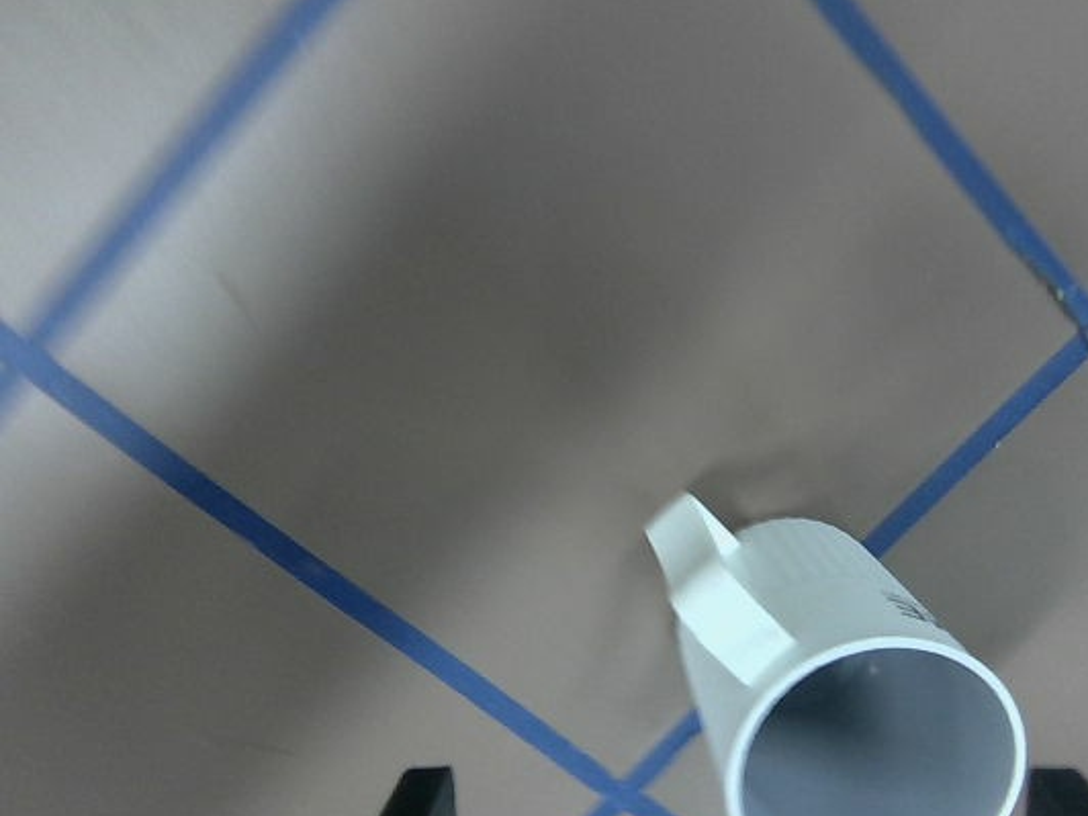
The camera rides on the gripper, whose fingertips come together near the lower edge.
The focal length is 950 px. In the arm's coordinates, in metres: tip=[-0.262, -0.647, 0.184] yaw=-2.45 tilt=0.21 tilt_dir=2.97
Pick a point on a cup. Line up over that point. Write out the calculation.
Cup: at (870, 745)
Where the gripper would land: (625, 483)
Gap right in the picture ≈ 0.078 m
Gap up in the picture ≈ -0.085 m
Picture right, in the arm's axes = (cos(yaw), sin(yaw)) = (cos(-2.45), sin(-2.45)) = (-0.770, -0.638)
Picture up, in the arm's axes = (-sin(yaw), cos(yaw)) = (0.638, -0.770)
Move = gap right × picture right + gap up × picture up = 0.078 × (-0.770, -0.638) + (-0.085) × (0.638, -0.770) = (-0.114, 0.016) m
Target = tip + move = (-0.262, -0.647) + (-0.114, 0.016) = (-0.376, -0.631) m
Distance to move = √((-0.114)² + 0.016²) = 0.115 m
Lined up before moving (within 0.02 m)? 0.115 ≥ 0.02, so no
